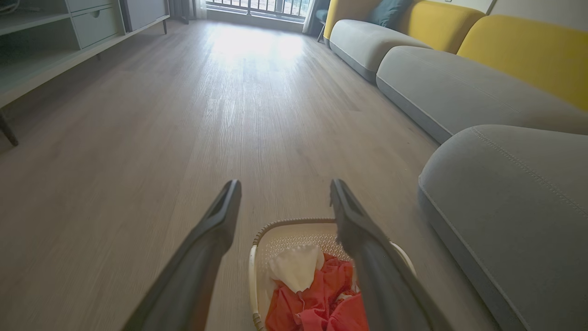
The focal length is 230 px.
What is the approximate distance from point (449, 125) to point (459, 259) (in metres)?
0.72

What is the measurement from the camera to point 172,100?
113.9 centimetres

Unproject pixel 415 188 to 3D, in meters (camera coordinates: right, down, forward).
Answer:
(0.486, 0.119, 0.873)

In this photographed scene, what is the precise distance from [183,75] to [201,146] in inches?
31.69

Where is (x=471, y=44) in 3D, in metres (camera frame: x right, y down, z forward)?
(1.273, -0.810, 1.528)

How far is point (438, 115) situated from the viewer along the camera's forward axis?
1.13 meters

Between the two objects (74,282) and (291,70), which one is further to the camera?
(291,70)

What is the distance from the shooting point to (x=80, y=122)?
0.90 meters

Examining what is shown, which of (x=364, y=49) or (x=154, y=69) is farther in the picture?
(x=364, y=49)

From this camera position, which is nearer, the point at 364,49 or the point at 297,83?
the point at 297,83

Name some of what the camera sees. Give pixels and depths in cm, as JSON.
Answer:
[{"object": "basket", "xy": [256, 269], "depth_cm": 39.0}, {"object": "seat", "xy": [514, 207], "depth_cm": 44.6}, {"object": "clothing", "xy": [317, 299], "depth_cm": 41.1}]

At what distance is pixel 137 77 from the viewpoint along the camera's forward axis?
131.5 centimetres

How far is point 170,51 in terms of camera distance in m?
1.75

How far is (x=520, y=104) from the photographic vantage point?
805 mm

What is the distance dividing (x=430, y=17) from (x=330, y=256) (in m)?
2.24

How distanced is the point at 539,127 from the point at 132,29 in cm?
211.7

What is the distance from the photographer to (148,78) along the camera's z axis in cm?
132.0

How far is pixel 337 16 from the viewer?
8.397ft
